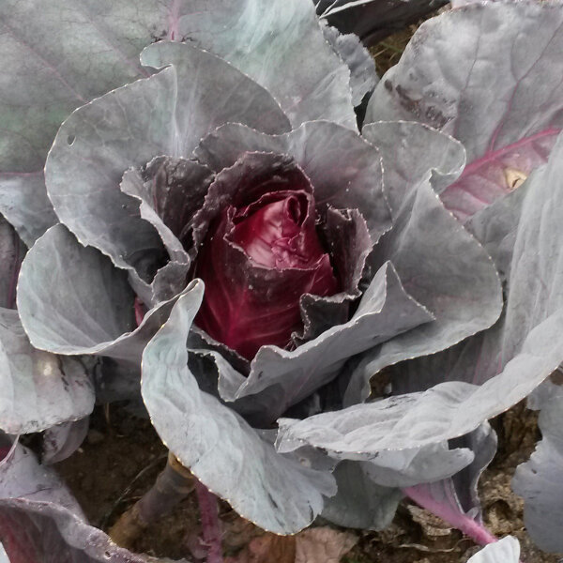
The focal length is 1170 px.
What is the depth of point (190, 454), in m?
0.76
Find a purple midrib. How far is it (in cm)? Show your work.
Position in the image: (506, 150)
Edges: (458, 180), (555, 128)
Size in pixels = sqrt((555 - 458)^2 + (180 - 128)^2) = 110 px
Real size ≈ 9.5 cm
Depth = focal length * real size / size in pixels = 1170 * 9.5 / 110 = 101.0 cm
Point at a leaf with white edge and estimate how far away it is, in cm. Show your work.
Position in the image: (222, 436)
Edges: (149, 342), (297, 530)
Size in pixels = sqrt((297 - 149)^2 + (530 - 342)^2) = 239 px
Real size ≈ 16.1 cm
Depth = focal length * real size / size in pixels = 1170 * 16.1 / 239 = 78.8 cm
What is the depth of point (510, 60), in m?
0.94
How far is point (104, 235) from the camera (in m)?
0.88
